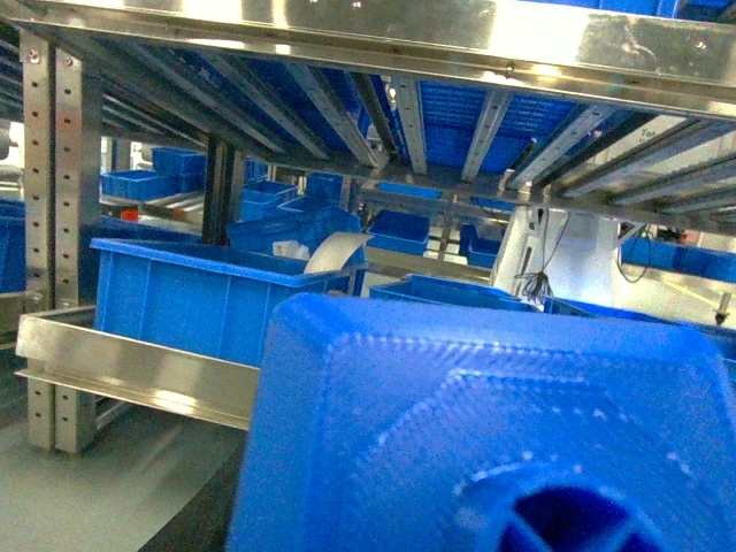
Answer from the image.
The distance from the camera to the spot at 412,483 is 6 centimeters.
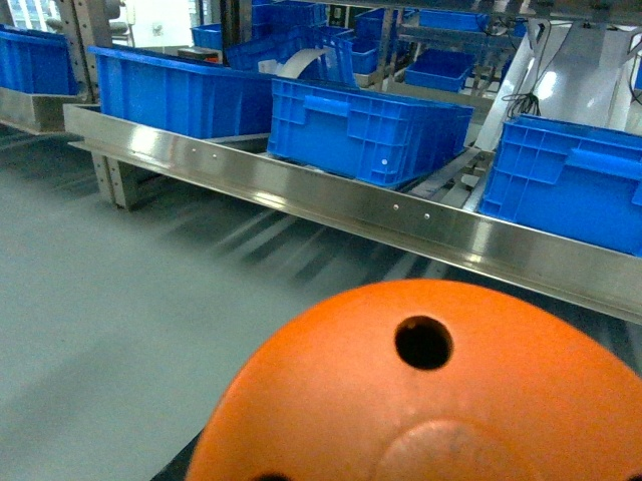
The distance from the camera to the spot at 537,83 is 155 centimeters.
